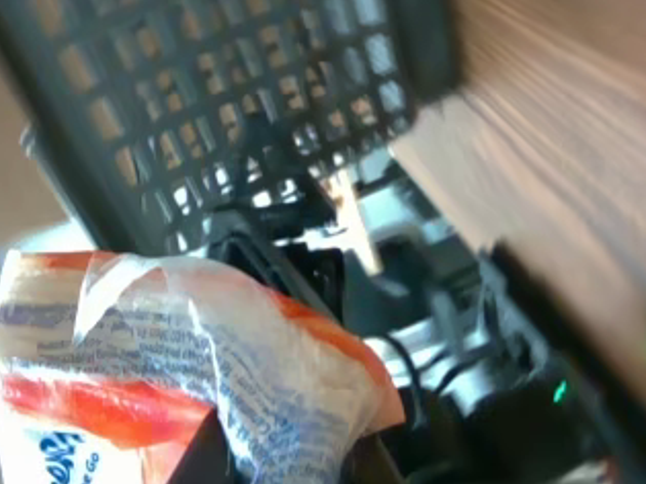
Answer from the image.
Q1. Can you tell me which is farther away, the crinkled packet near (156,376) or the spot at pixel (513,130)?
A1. spot at pixel (513,130)

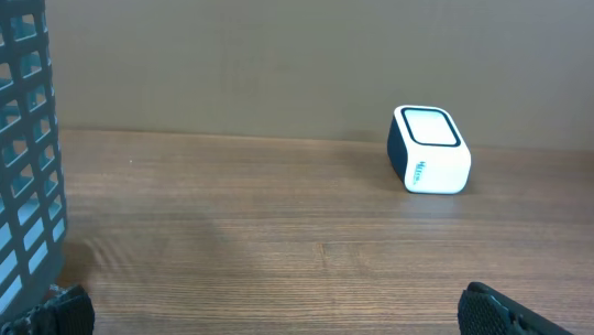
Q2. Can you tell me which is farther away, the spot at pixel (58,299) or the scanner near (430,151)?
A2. scanner near (430,151)

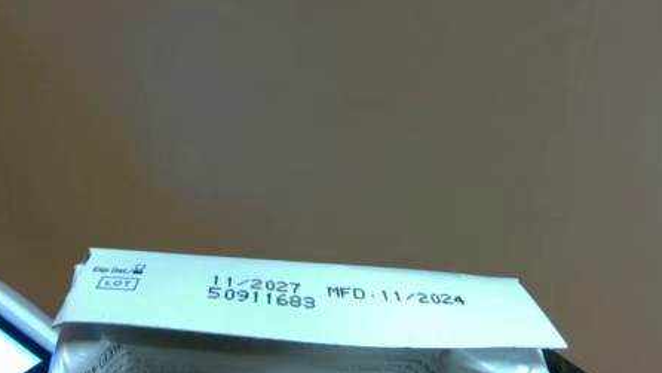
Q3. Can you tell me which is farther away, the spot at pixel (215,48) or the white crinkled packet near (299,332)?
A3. spot at pixel (215,48)

